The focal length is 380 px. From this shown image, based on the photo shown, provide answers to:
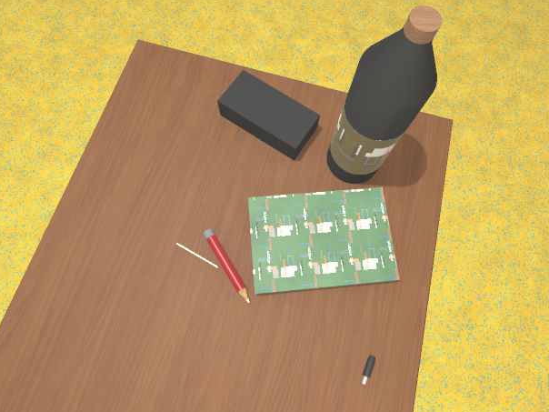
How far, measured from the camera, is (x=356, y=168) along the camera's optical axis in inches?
22.24

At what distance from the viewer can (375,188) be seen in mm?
605

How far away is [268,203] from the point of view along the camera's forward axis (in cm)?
59.5

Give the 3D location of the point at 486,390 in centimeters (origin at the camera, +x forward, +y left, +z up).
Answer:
(110.1, -61.0, -53.0)

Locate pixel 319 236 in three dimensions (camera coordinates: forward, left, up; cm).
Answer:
(58.1, -6.8, -4.5)

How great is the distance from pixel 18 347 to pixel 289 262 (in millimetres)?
388

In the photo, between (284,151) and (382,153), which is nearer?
(382,153)

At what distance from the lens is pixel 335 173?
2.023 feet

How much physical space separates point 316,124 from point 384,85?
0.240 meters

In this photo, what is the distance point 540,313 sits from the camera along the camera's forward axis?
45.92 inches

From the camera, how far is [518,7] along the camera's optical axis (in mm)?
1520

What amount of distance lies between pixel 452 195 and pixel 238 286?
978 millimetres

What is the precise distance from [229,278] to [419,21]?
0.404 metres

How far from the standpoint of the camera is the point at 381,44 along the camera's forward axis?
1.278 feet

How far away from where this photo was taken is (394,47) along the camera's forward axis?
369 mm

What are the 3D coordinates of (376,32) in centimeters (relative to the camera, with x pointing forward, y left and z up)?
(146.7, -39.8, 67.5)

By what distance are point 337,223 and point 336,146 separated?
0.117 m

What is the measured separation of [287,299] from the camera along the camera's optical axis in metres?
0.568

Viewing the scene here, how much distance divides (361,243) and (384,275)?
5.7cm
